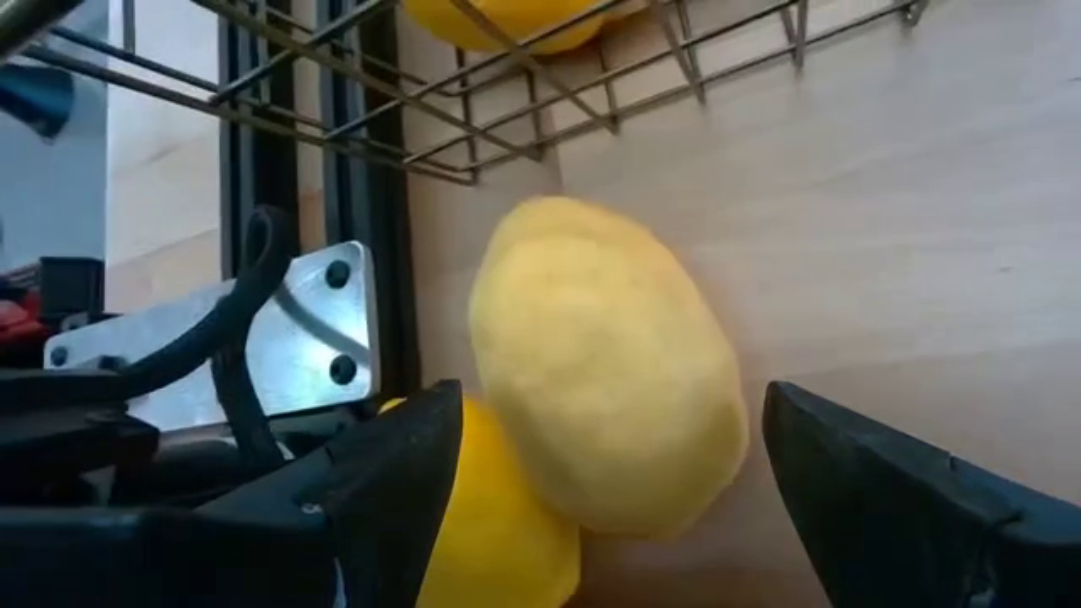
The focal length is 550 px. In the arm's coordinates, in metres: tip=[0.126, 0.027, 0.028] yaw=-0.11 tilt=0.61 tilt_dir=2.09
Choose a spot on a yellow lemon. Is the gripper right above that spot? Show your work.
Yellow lemon: pixel (610, 389)
Where the gripper would land: (603, 404)
Error right in the picture: about 0.002 m
Error up in the picture: about 0.003 m
Picture right, in the arm's axes = (cos(yaw), sin(yaw)) = (cos(-0.11), sin(-0.11)) = (0.994, -0.110)
Picture up, in the arm's axes = (-sin(yaw), cos(yaw)) = (0.110, 0.994)
Move = error right * picture right + error up * picture up = 0.002 * (0.994, -0.110) + 0.003 * (0.110, 0.994) = (0.002, 0.003) m
Target = tip + move = (0.126, 0.027) + (0.002, 0.003) = (0.128, 0.030) m
Distance to move = sqrt(0.002^2 + 0.003^2) = 0.004 m
Lined up (within 0.02 m)? 0.004 < 0.02, so yes
